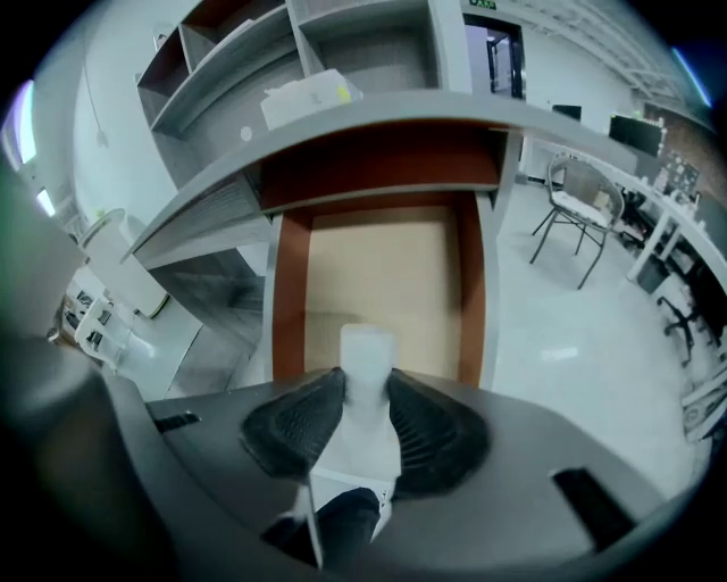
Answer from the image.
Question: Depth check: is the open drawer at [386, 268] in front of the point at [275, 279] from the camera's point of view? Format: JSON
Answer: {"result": false}

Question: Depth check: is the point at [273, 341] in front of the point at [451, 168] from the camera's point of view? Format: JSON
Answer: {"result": false}

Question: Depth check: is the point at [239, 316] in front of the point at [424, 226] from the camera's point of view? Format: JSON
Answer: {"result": false}

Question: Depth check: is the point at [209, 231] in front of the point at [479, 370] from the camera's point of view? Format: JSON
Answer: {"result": false}

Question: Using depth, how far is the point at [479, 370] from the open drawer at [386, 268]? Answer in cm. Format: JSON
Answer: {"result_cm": 12.2}

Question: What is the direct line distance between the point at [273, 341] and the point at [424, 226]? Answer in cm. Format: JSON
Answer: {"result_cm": 18.4}

